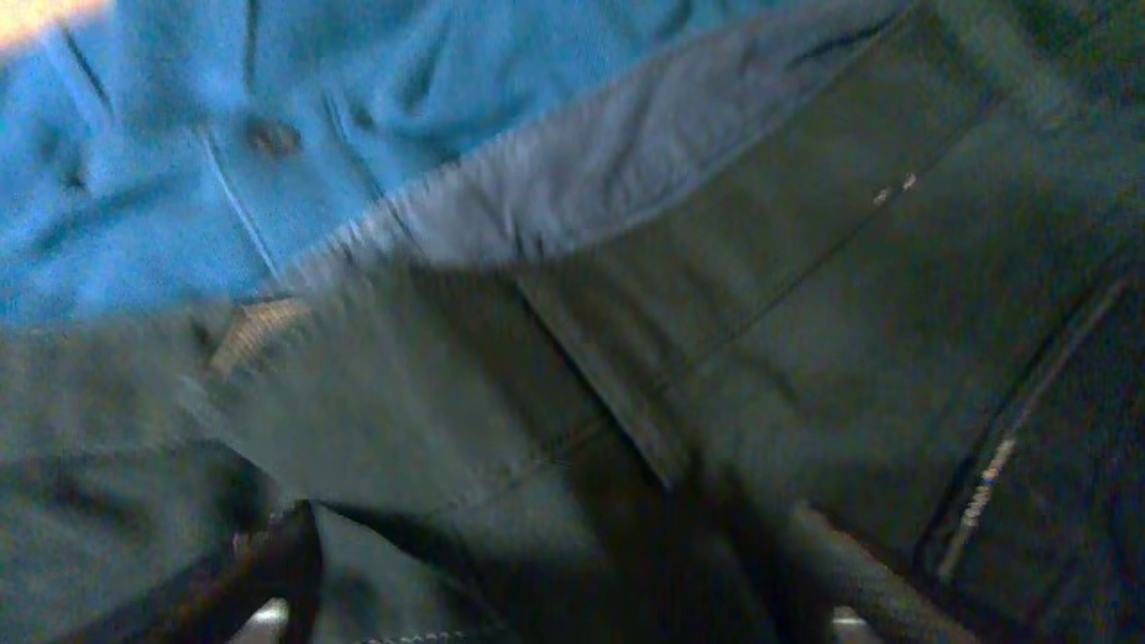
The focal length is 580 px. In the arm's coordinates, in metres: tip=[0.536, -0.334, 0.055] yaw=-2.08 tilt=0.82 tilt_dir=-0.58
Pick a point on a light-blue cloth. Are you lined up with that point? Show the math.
Light-blue cloth: at (217, 122)
Where the gripper would land, going straight down: (558, 537)
Gap right in the image ≈ -0.096 m
Gap up in the image ≈ 0.109 m
Image right, in the arm's axes = (cos(yaw), sin(yaw)) = (cos(-2.08), sin(-2.08)) = (-0.487, -0.873)
Image up, in the arm's axes = (-sin(yaw), cos(yaw)) = (0.873, -0.487)
Move = gap right · image right + gap up · image up = -0.096 · (-0.487, -0.873) + 0.109 · (0.873, -0.487) = (0.142, 0.031) m
Goal = tip + move = (0.536, -0.334) + (0.142, 0.031) = (0.678, -0.303) m
Distance to move = √(0.142² + 0.031²) = 0.145 m
Lined up (within 0.02 m)? 0.145 ≥ 0.02, so no
